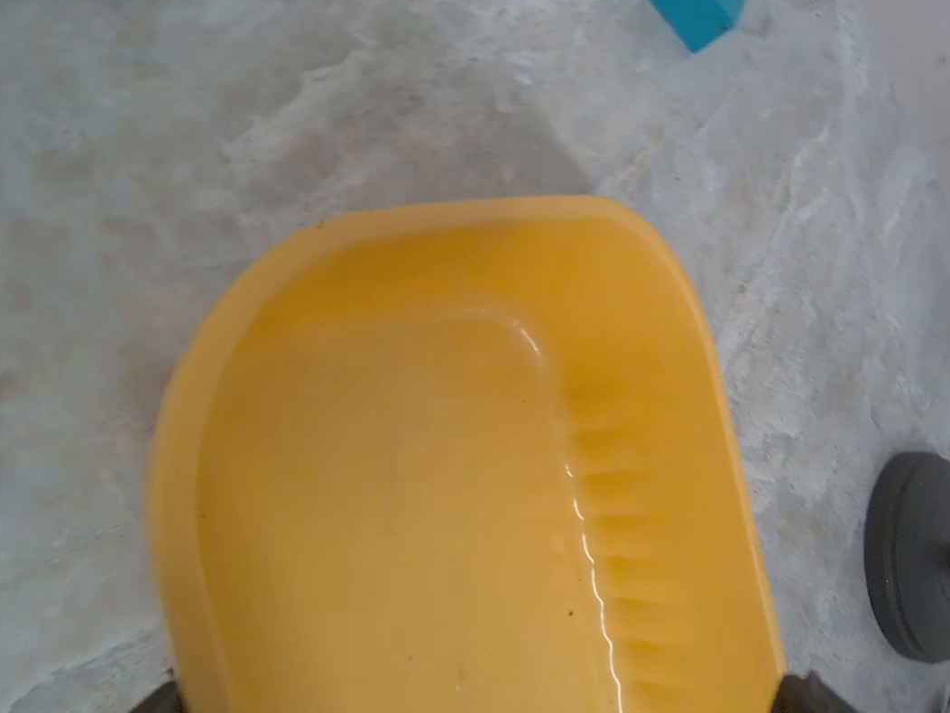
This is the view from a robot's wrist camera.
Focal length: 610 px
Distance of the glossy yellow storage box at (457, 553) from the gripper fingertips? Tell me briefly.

Around 9.9 cm, I'd say.

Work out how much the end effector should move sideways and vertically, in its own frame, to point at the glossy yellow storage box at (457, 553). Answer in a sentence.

It's 1.3 cm left and 5.2 cm down.

